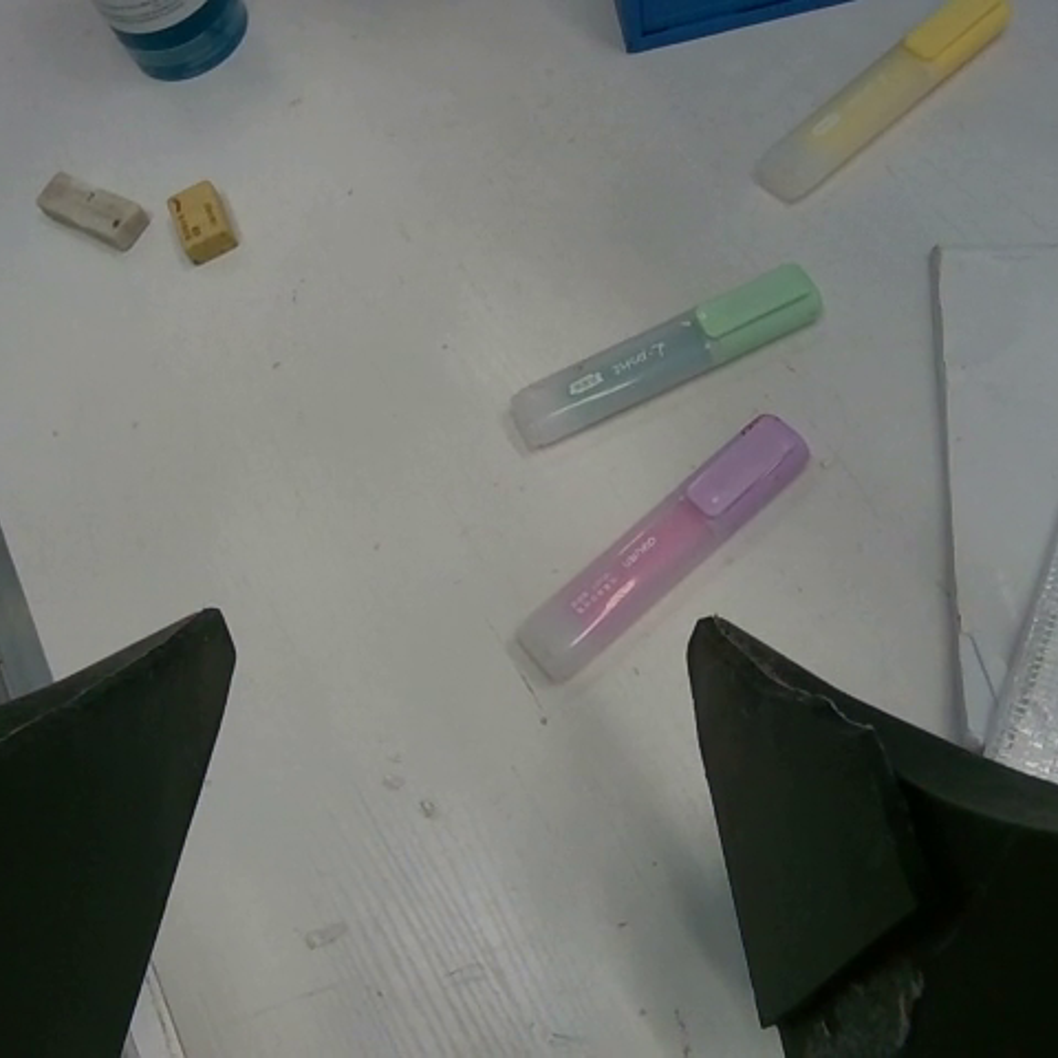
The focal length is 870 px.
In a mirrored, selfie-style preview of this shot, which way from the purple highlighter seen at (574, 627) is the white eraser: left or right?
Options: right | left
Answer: right
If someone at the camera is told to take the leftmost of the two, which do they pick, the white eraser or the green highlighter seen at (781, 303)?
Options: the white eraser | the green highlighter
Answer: the white eraser
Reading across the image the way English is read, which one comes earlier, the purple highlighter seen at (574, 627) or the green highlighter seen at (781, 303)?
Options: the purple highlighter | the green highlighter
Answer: the purple highlighter
